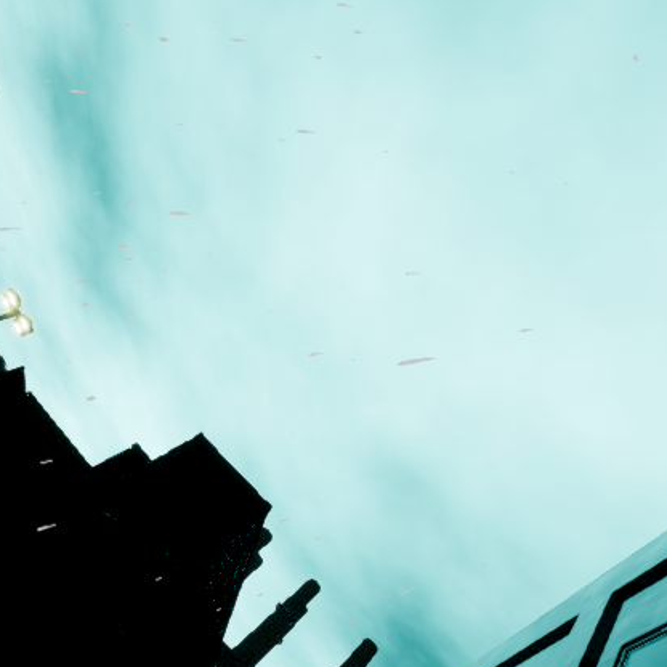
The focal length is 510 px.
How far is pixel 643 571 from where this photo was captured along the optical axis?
317 inches

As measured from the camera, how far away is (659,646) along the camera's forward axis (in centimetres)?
663

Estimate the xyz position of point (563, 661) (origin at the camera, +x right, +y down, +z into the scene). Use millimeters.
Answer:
(3750, 5418, 7970)

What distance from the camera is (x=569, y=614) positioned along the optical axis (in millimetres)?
9449

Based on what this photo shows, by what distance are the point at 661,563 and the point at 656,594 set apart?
47cm

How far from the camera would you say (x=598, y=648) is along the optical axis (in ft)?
25.0

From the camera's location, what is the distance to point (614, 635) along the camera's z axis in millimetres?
7693

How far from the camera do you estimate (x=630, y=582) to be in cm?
823

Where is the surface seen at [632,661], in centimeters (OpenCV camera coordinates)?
(423, 470, 693)

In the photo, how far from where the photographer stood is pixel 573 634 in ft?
28.0

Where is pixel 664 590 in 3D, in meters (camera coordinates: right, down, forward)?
(4.97, 3.93, 7.47)

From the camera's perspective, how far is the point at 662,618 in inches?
270

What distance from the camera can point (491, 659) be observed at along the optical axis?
11.7 m

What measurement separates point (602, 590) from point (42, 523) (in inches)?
409
